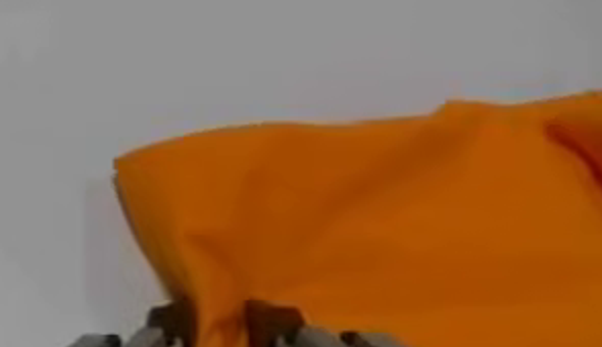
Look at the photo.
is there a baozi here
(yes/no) No
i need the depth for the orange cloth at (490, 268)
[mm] 283
